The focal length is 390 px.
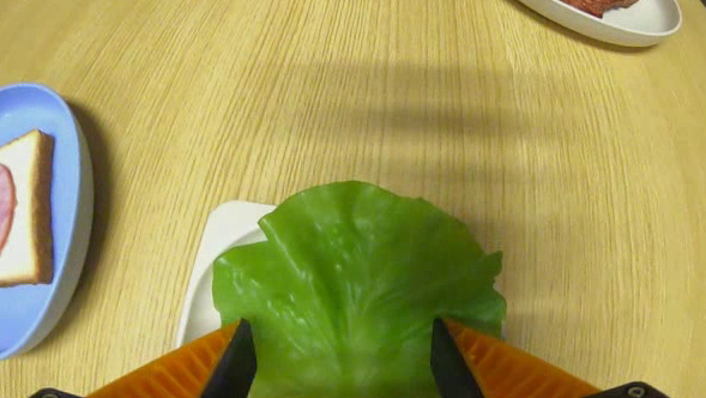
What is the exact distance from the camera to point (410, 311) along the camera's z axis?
5.75 inches

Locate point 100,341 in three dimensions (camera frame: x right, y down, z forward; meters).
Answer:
(-0.138, 0.093, 0.172)

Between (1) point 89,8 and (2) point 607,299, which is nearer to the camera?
(2) point 607,299

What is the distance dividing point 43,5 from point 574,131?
1.755 feet

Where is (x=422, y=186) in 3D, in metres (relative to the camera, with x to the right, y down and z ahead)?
(0.036, -0.007, 0.200)

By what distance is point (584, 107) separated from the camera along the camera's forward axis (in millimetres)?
213

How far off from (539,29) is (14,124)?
396 millimetres

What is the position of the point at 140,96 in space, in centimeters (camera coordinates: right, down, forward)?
(-14.2, -7.6, 22.8)

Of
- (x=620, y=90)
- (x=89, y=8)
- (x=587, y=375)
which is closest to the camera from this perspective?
(x=587, y=375)

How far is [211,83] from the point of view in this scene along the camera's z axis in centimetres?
22.9

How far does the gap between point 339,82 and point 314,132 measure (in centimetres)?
4.2

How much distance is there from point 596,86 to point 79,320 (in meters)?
0.36

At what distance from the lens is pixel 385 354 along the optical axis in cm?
13.9

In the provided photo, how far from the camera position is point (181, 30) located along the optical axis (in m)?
0.25

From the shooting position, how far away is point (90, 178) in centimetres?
18.3

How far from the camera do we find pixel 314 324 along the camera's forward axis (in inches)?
5.61

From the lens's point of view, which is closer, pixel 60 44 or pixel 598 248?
pixel 598 248

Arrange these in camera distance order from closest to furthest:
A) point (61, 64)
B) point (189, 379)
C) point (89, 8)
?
1. point (189, 379)
2. point (61, 64)
3. point (89, 8)

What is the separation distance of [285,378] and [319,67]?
0.20m

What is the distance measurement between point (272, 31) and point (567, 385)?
272mm

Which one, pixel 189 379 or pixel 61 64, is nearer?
pixel 189 379

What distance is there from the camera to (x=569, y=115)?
0.21 metres

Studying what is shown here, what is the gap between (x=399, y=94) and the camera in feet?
0.72
